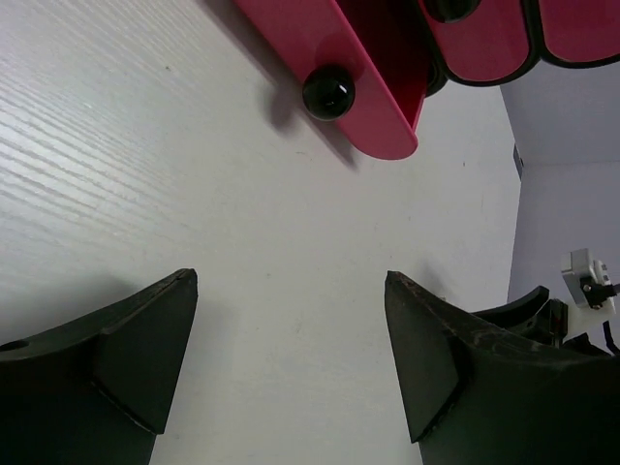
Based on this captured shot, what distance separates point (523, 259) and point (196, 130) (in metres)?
0.838

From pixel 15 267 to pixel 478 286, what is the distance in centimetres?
59.9

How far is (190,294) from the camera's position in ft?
0.467

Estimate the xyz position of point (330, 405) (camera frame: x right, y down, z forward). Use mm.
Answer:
(22, 131, 292)

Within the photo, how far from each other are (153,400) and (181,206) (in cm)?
10.0

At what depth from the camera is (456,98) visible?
484 millimetres

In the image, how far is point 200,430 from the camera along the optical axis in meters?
0.199

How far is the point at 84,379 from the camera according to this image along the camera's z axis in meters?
0.075

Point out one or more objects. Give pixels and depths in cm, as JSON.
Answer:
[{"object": "bottom drawer", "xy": [329, 58], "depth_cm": 21.0}]

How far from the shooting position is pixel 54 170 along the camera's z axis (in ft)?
0.468

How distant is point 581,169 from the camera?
32.69 inches

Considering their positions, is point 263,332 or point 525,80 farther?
point 525,80

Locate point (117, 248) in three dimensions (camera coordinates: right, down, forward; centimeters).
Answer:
(-7.9, 0.5, 16.2)

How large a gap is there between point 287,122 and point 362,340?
0.192 m

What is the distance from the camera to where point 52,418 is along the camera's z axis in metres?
0.066

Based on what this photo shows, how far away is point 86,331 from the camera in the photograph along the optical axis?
0.085 meters

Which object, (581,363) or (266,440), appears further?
(266,440)

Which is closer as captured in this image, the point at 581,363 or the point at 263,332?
the point at 581,363
